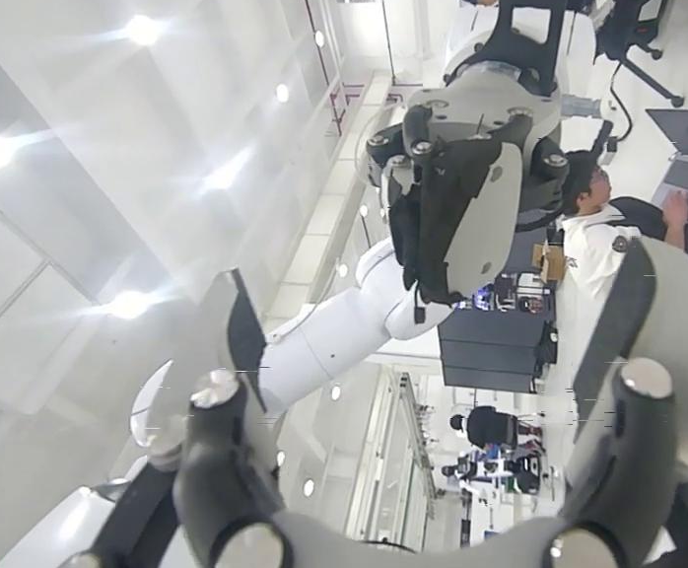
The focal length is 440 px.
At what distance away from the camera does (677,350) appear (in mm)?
75

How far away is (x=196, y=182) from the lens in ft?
16.222

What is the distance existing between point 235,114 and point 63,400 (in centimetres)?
321.0

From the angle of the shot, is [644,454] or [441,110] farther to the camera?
[441,110]

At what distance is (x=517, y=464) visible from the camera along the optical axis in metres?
5.081

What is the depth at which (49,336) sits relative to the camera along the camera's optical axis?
13.717 ft

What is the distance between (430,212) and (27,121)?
4.575m

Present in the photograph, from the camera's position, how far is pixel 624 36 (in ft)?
6.129

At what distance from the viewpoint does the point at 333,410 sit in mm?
5953

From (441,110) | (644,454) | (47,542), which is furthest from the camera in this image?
(47,542)

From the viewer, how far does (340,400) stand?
5.957 metres

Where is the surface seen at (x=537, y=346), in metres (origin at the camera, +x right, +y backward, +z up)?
(2.155, -4.588, -0.687)

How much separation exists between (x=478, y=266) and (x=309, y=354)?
38.0 centimetres

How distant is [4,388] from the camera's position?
398.6 cm

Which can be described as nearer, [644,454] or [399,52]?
[644,454]

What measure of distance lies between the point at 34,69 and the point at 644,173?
441.8cm

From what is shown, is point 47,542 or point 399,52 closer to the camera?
point 47,542

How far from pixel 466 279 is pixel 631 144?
3.086m

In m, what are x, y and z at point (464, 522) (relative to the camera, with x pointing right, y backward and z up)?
(1.521, -5.375, -2.892)

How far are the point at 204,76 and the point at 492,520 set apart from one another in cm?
594.3

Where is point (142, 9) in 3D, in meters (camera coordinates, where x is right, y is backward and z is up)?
(-1.779, -4.225, 2.517)

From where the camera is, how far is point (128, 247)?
4564 mm

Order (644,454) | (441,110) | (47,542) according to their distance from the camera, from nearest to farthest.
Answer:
(644,454) < (441,110) < (47,542)
